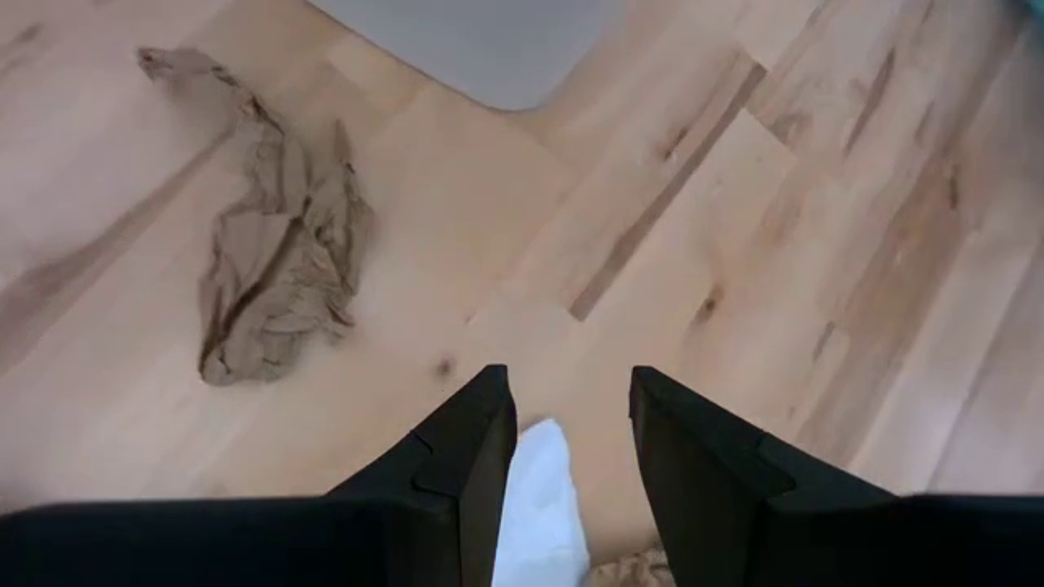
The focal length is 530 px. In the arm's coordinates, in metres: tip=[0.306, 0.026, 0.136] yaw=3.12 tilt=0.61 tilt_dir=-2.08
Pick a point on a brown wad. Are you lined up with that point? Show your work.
Brown wad: at (279, 263)
Where the gripper would land, going straight down: (454, 394)
Error right in the picture ≈ -0.075 m
Error up in the picture ≈ 0.053 m
Picture right, in the arm's axes = (cos(yaw), sin(yaw)) = (cos(3.12), sin(3.12)) = (-1.000, 0.022)
Picture up, in the arm's axes = (-sin(yaw), cos(yaw)) = (-0.022, -1.000)
Move = error right × picture right + error up × picture up = -0.075 × (-1.000, 0.022) + 0.053 × (-0.022, -1.000) = (0.074, -0.055) m
New position = tip + move = (0.306, 0.026) + (0.074, -0.055) = (0.380, -0.029) m
Distance to move = √(0.074² + (-0.055)²) = 0.092 m
Lined up (within 0.02 m)? 0.092 ≥ 0.02, so no
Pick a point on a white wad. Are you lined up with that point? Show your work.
White wad: at (539, 506)
Where the gripper would land, going straight down: (454, 394)
Error right in the picture ≈ 0.038 m
Error up in the picture ≈ -0.049 m
Picture right, in the arm's axes = (cos(yaw), sin(yaw)) = (cos(3.12), sin(3.12)) = (-1.000, 0.022)
Picture up, in the arm's axes = (-sin(yaw), cos(yaw)) = (-0.022, -1.000)
Move = error right × picture right + error up × picture up = 0.038 × (-1.000, 0.022) + (-0.049) × (-0.022, -1.000) = (-0.037, 0.050) m
New position = tip + move = (0.306, 0.026) + (-0.037, 0.050) = (0.269, 0.076) m
Distance to move = √((-0.037)² + 0.050²) = 0.062 m
Lined up (within 0.02 m)? 0.062 ≥ 0.02, so no
